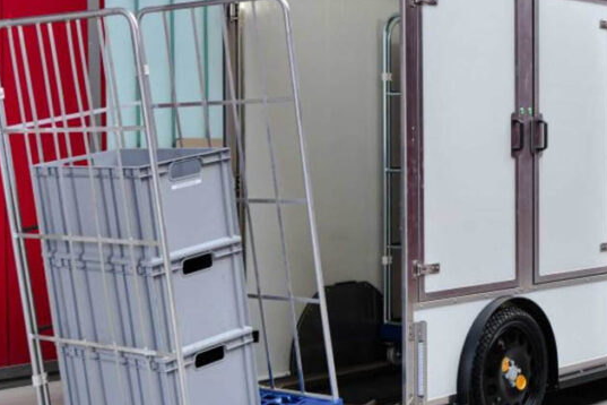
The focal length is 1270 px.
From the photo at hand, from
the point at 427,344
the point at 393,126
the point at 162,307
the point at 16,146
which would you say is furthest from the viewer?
the point at 16,146

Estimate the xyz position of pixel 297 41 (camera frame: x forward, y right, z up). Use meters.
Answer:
(6.42, -0.03, 0.81)

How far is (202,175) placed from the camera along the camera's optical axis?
5112 mm

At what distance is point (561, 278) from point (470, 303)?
2.73 ft

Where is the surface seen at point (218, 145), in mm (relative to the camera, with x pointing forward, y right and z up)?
(8460, -559, 378)

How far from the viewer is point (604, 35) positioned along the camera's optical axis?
273 inches

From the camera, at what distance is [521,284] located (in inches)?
251

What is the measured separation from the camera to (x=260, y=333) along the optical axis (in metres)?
6.25

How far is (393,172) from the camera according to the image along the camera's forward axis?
679 centimetres

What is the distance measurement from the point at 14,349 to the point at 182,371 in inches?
127

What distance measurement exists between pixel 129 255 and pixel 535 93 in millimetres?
2530

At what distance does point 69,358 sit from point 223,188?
37.6 inches

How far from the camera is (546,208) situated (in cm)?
656

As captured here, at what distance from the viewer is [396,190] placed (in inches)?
269

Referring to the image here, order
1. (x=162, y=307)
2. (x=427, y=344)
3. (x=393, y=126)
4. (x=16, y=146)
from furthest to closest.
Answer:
(x=16, y=146) → (x=393, y=126) → (x=427, y=344) → (x=162, y=307)

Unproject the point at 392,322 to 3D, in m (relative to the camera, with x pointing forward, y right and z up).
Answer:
(6.72, 0.47, -0.64)

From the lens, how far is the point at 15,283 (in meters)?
7.79

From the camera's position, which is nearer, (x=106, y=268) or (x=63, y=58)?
(x=106, y=268)

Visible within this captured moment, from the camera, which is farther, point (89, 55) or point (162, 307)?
point (89, 55)

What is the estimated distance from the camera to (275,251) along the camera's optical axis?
6377mm

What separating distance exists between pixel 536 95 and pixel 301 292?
5.18ft

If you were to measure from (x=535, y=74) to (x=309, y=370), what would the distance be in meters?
1.93

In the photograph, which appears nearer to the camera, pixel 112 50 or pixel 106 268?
pixel 106 268
